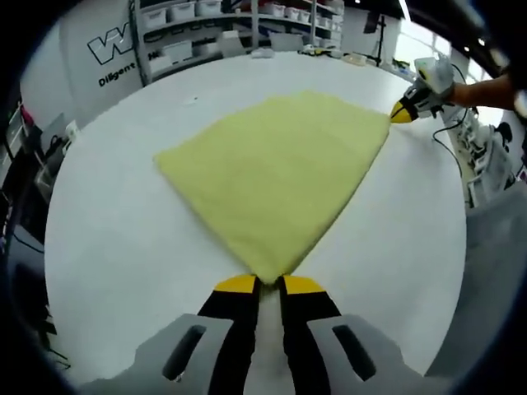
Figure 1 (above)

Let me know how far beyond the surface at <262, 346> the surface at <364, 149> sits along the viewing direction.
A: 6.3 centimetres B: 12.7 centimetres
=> B: 12.7 centimetres
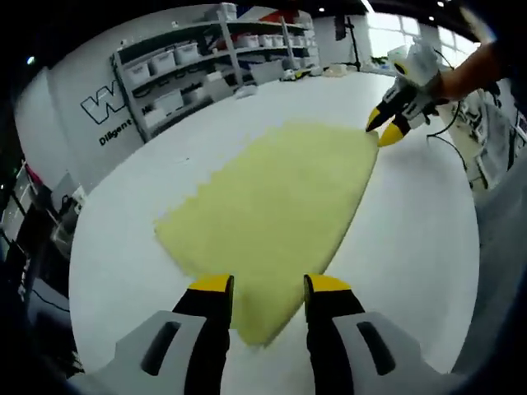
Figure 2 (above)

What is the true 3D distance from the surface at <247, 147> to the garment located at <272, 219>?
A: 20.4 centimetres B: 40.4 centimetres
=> A: 20.4 centimetres
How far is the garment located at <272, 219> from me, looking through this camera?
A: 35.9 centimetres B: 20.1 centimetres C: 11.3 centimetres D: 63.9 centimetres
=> B: 20.1 centimetres
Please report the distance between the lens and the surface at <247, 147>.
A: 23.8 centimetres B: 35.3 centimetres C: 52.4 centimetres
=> B: 35.3 centimetres
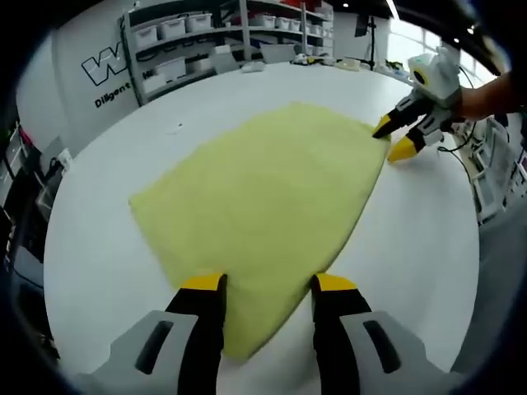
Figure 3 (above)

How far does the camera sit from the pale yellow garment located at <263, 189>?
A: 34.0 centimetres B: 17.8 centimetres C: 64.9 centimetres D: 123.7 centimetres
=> B: 17.8 centimetres
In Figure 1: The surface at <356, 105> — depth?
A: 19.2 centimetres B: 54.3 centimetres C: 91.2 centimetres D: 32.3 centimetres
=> D: 32.3 centimetres
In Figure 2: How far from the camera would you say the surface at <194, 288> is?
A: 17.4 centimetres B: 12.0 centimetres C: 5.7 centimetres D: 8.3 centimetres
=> D: 8.3 centimetres
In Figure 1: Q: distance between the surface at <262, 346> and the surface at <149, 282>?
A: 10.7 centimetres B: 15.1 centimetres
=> A: 10.7 centimetres
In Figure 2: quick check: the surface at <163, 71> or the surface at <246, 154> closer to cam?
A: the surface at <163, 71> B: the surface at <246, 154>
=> B: the surface at <246, 154>
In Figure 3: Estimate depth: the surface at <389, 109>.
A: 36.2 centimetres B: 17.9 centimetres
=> A: 36.2 centimetres
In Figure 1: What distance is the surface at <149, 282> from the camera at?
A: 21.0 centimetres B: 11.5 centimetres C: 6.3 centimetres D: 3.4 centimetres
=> B: 11.5 centimetres
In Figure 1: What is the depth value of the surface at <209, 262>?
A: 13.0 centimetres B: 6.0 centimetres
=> A: 13.0 centimetres
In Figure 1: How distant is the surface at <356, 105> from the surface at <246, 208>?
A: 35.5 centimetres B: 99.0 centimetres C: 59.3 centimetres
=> A: 35.5 centimetres
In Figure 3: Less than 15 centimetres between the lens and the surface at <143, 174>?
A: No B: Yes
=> A: No
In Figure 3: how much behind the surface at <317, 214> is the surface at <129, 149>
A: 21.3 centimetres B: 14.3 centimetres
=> B: 14.3 centimetres
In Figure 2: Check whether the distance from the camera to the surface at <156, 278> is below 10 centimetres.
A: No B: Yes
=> A: No
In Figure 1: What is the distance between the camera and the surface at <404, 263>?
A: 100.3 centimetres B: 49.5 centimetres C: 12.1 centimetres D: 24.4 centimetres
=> C: 12.1 centimetres
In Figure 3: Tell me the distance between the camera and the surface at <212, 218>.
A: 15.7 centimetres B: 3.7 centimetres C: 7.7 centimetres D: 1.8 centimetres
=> A: 15.7 centimetres
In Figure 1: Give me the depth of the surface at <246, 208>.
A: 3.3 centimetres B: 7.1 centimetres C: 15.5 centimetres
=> C: 15.5 centimetres
